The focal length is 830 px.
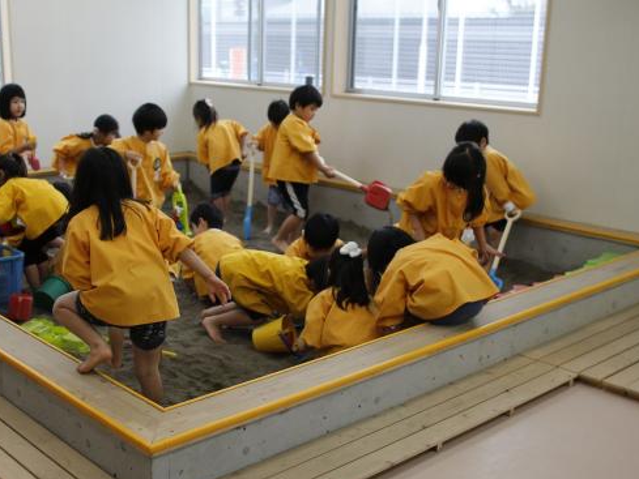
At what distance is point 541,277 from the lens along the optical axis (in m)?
5.98

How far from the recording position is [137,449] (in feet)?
8.63

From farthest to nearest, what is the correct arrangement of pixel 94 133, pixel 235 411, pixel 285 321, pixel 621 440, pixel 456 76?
pixel 456 76 > pixel 94 133 > pixel 285 321 > pixel 621 440 > pixel 235 411

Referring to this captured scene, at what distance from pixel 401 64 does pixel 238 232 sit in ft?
6.64

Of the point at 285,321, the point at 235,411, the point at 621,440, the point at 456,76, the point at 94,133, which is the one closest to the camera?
the point at 235,411

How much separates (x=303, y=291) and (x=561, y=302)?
1290 mm

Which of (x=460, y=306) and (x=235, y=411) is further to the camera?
(x=460, y=306)

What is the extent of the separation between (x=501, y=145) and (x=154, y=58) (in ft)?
13.2

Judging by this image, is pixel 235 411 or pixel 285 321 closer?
pixel 235 411

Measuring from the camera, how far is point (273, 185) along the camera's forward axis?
6.52m

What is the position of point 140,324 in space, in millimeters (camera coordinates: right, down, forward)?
(-681, 323, 3107)

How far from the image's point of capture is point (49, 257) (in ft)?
16.6

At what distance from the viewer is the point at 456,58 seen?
694cm

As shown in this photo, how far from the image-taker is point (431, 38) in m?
7.08

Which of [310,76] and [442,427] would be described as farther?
[310,76]

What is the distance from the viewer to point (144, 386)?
11.0ft

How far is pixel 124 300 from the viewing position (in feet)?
9.93

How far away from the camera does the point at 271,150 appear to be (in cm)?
660

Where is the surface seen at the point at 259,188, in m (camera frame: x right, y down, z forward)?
(-0.60, -0.50, 8.19)

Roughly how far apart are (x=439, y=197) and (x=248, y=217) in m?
2.37

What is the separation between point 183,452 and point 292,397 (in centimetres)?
48

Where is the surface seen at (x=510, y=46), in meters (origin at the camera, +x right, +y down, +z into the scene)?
(1.41, -1.45, 6.58)

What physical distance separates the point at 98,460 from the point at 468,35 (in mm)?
5024
